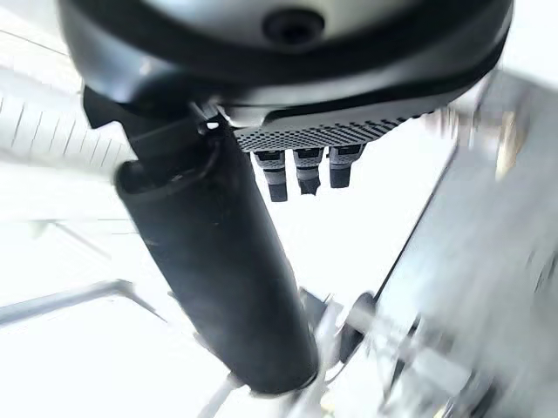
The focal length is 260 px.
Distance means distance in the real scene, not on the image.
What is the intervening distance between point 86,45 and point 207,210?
0.036 meters

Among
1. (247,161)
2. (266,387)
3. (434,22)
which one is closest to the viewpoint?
(434,22)

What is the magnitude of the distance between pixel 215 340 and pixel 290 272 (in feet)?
0.097

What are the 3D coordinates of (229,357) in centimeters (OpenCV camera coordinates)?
(-1.5, 4.2, 8.0)

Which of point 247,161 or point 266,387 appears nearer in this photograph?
point 247,161

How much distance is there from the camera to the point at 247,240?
0.067 m

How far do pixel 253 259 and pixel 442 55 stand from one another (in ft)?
0.193

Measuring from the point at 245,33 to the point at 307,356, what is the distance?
3.57 inches

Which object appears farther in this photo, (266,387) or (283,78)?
(266,387)

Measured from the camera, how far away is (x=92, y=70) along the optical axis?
48mm

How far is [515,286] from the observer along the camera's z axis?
1215 mm

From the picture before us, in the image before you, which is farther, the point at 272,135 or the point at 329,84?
the point at 272,135

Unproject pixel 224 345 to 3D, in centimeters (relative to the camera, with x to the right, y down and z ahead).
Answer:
(-1.6, 3.7, 7.8)

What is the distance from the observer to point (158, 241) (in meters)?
0.060

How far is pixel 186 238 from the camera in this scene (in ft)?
0.200

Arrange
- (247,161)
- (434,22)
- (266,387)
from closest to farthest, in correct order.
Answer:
(434,22), (247,161), (266,387)

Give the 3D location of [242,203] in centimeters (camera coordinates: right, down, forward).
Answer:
(-0.9, -0.4, 6.4)

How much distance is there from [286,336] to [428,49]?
0.079 m

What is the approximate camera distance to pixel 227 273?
6.8 cm

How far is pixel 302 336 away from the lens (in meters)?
0.086

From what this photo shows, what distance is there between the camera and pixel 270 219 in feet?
0.239

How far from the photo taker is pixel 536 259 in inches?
46.21
